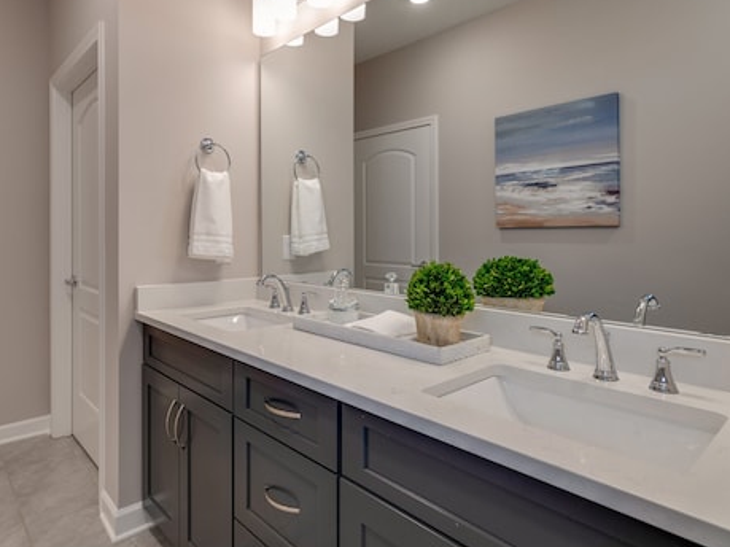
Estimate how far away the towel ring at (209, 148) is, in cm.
209.8
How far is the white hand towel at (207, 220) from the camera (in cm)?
202.5
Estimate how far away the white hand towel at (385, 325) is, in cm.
142.9
